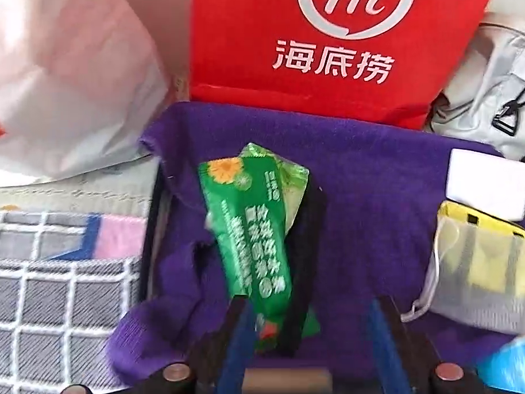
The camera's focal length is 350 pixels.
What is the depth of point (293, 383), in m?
0.151
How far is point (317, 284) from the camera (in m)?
0.245
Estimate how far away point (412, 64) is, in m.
0.269
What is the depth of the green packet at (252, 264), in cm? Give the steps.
Physical size ≈ 12.3 cm
Opposite edges: (237, 157), (264, 349)
Size in pixels = √((264 − 237)² + (349 − 157)²) = 194 px
Distance = focal length × physical size ÷ size in pixels = 350 × 12.3 ÷ 194 = 22.2 cm
